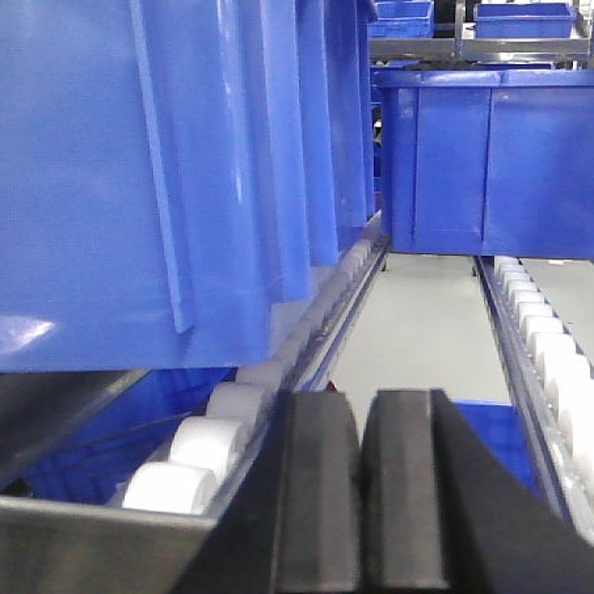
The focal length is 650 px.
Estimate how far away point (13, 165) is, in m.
0.23
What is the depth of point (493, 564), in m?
0.06
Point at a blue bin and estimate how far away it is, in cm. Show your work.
Location: (543, 164)
Endpoints: (571, 255), (574, 72)
Apparent span = √((574 - 571)² + (255 - 72)²) = 183 px
Actual span ≈ 16.6 cm
Depth = focal length · actual span / apparent span = 650 · 16.6 / 183 = 59.0 cm
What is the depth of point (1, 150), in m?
0.23
